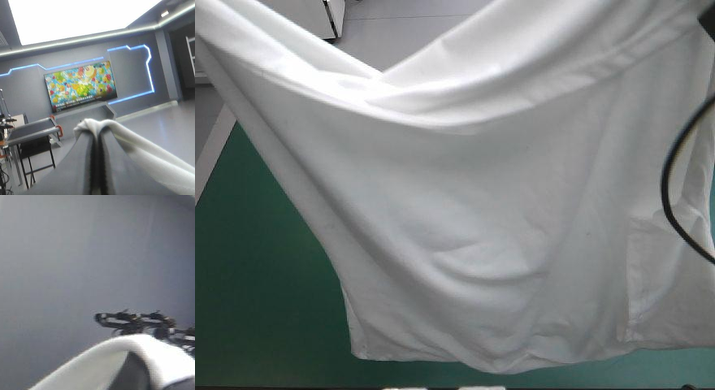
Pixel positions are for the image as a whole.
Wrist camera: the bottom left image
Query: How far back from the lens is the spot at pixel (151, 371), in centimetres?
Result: 10.3
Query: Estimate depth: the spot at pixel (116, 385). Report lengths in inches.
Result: 3.8
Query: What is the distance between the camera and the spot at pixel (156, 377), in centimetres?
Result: 10.1
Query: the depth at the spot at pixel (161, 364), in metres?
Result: 0.105
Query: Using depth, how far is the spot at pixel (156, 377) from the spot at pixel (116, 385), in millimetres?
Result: 11
